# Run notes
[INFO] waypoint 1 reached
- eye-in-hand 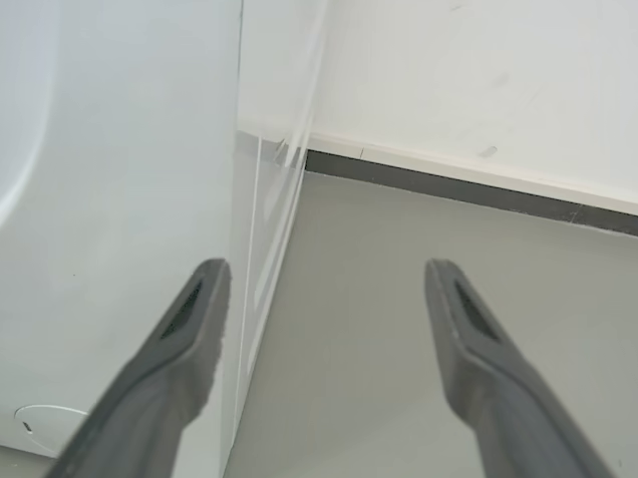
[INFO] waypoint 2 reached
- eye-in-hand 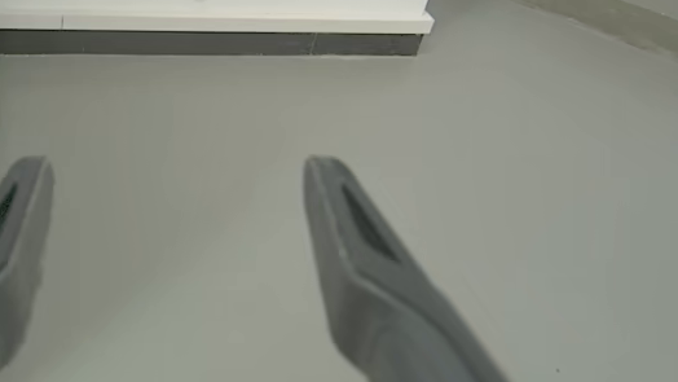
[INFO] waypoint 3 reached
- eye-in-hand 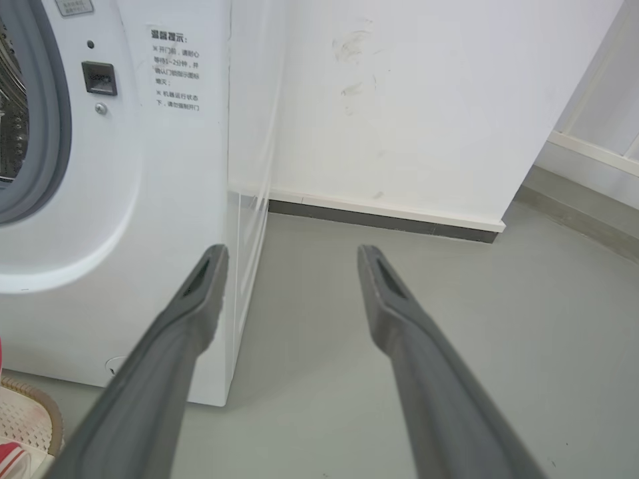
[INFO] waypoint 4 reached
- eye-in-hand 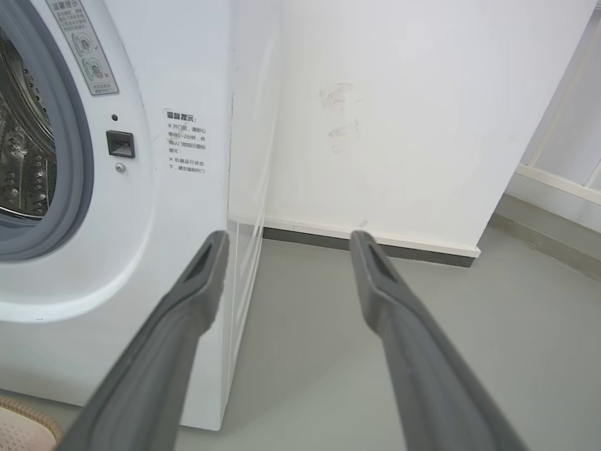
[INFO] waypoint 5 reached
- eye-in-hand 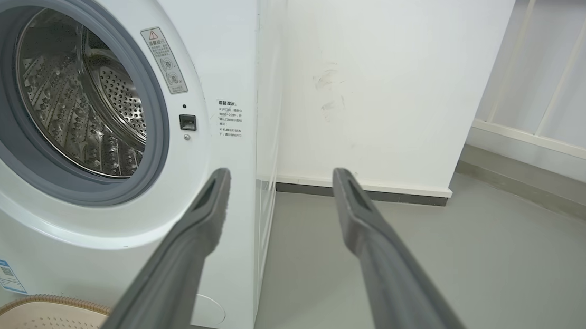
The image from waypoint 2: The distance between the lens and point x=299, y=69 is 102 centimetres.
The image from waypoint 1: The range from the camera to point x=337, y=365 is 61 centimetres.
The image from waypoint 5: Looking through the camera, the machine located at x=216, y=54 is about 30 centimetres away.
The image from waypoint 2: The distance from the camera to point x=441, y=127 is 99 centimetres.
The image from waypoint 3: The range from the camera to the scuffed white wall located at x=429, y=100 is 80 centimetres.
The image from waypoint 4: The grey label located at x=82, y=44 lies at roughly 22 centimetres from the camera.
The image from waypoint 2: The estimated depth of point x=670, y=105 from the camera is 118 centimetres.
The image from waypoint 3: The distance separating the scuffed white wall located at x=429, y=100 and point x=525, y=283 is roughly 54 centimetres.
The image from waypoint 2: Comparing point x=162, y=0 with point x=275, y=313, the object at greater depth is point x=162, y=0.
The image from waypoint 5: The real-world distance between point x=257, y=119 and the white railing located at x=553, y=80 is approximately 154 centimetres.
